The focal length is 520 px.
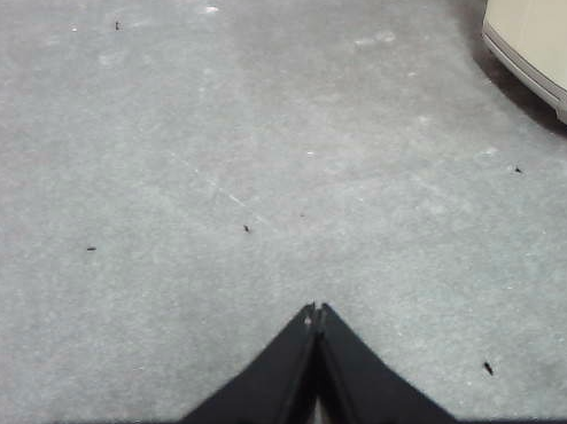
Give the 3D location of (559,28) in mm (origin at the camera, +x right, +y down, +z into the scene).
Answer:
(143, -96, 265)

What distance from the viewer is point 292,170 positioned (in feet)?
0.935

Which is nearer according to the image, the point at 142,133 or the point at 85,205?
the point at 85,205

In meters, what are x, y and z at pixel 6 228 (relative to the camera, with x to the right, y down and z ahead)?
(-0.135, 0.008, 0.265)

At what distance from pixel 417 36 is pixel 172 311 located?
0.283 m

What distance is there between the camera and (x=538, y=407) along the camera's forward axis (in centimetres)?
18.1

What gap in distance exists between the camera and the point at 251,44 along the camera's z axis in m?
0.394

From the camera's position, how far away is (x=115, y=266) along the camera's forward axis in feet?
0.796

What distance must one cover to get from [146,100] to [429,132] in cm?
18.1

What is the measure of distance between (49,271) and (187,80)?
0.556 feet

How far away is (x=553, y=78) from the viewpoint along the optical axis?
0.908 feet

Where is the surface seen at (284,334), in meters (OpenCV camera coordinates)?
(0.000, 0.026, 0.112)

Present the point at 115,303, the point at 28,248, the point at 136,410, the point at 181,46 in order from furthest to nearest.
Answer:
the point at 181,46
the point at 28,248
the point at 115,303
the point at 136,410

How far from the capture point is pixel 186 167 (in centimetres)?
29.2

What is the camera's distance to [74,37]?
1.361 ft

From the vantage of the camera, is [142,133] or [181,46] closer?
[142,133]

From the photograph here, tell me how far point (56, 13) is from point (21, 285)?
299 millimetres

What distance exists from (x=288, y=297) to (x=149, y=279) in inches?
2.48

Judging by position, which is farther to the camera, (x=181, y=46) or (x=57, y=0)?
(x=57, y=0)

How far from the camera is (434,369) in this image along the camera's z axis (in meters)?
0.194

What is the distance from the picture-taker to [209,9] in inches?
17.39

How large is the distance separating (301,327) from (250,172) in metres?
0.178

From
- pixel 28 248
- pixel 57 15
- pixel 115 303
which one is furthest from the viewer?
pixel 57 15
